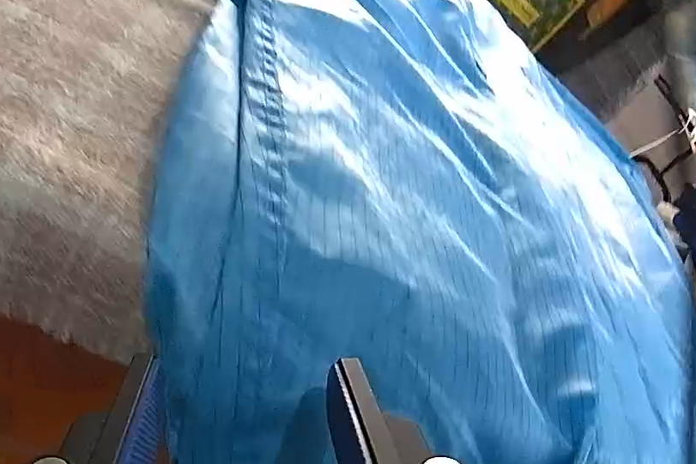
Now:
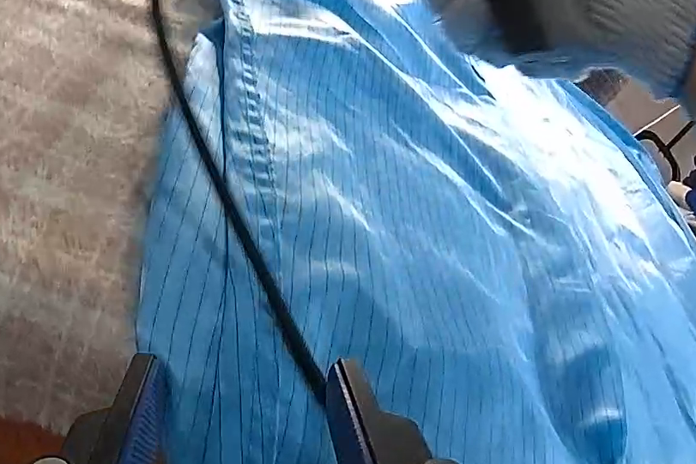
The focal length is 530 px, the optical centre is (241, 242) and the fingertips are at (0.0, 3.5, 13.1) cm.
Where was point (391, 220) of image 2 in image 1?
[388, 180]
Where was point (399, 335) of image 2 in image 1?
[392, 279]
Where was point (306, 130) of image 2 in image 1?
[316, 89]
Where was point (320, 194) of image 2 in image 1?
[325, 143]
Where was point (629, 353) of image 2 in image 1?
[606, 347]
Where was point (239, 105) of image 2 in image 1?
[257, 58]
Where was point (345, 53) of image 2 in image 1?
[357, 30]
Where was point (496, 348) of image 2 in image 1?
[477, 305]
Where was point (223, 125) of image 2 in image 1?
[241, 74]
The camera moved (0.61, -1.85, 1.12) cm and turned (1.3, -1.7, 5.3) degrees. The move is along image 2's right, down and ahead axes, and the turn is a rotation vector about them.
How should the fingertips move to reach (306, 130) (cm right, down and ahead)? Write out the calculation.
Match in image 1: (316, 89)
Lens distortion: too large to triangulate
Depth by eye ~ 20.3 cm
Right of the camera = (x - centre x) * depth / focal length = (306 - 241) * 20.3 / 530 = 2.5 cm
Down from the camera = (y - centre y) * depth / focal length = (130 - 242) * 20.3 / 530 = -4.3 cm
From the fingertips = (right, down, depth) - fingertips = (2.5, -4.3, 20.3) - (0.0, 3.5, 13.1) = (2.5, -7.8, 7.2) cm
Is that point where the fingertips would close? no
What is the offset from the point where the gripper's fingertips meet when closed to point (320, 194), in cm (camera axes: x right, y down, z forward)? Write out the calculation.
Match in image 1: (325, 143)
Lens distortion: small
Corrected for the turn = (325, 143) rotated by (-1.3, 1.7, -5.3) degrees = (332, 147)
Parallax in y = 147 - 194 = -47 px
Pixels from centre = 147 - 242 = -95 px
Depth = (focal length * move down - pixels from centre * move ahead) / parallax = (530 * (-1.85) - (-95) * 1.12) / (-47) = (-980.5 - (-106.4)) / (-47) = -874.1 / (-47) = 18.6 cm
Right of the camera = (x - centre x) * depth / focal length = (320 - 241) * 18.6 / 530 = 2.8 cm
Down from the camera = (y - centre y) * depth / focal length = (194 - 242) * 18.6 / 530 = -1.7 cm
From the fingertips = (right, down, depth) - fingertips = (2.8, -1.7, 18.6) - (0.0, 3.5, 13.1) = (2.8, -5.2, 5.5) cm
Is that point where the fingertips would close? no
